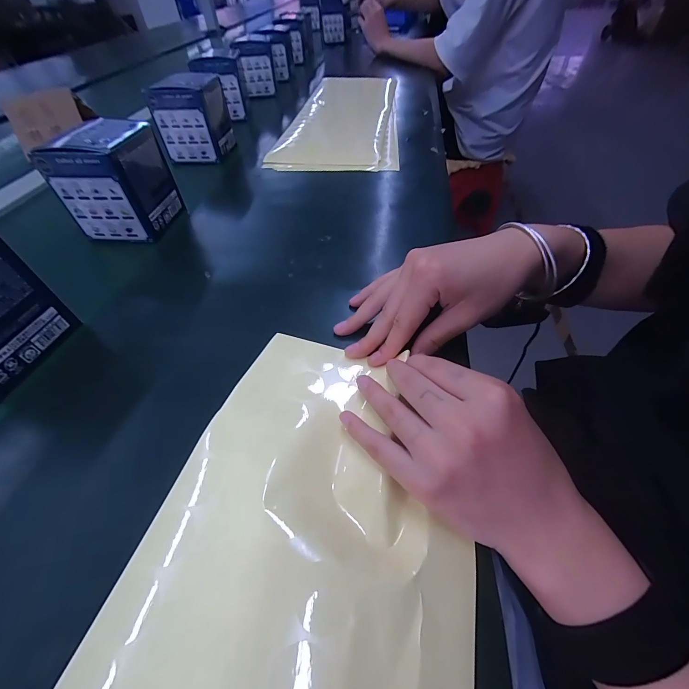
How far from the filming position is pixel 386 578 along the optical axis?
0.139m

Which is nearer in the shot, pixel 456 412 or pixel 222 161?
pixel 456 412

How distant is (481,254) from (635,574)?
0.575ft

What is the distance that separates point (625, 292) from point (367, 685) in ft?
1.101

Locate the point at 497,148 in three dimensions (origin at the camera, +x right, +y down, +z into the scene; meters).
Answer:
(0.517, -0.656, 1.090)

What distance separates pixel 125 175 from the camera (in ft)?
1.012

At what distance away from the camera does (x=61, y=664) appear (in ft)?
0.448

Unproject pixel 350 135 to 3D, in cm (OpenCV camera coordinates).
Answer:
(1.6, -60.5, 94.1)

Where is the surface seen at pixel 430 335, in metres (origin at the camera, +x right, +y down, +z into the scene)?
(0.060, -0.006, 0.227)

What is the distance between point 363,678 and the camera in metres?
0.120

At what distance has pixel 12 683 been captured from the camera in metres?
0.138

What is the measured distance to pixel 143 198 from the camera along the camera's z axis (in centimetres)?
33.2

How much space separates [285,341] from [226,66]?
1.869ft

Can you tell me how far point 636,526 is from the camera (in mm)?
214

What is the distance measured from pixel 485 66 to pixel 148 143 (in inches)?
38.46

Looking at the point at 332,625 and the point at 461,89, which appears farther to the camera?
the point at 461,89

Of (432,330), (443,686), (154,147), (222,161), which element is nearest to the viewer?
(443,686)

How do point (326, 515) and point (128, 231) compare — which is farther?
point (128, 231)

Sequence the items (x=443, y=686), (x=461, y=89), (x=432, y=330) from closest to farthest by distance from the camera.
(x=443, y=686) → (x=432, y=330) → (x=461, y=89)

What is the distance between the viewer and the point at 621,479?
9.33 inches

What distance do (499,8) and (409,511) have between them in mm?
1138

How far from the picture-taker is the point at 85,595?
0.508ft

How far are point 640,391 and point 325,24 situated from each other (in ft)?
4.612
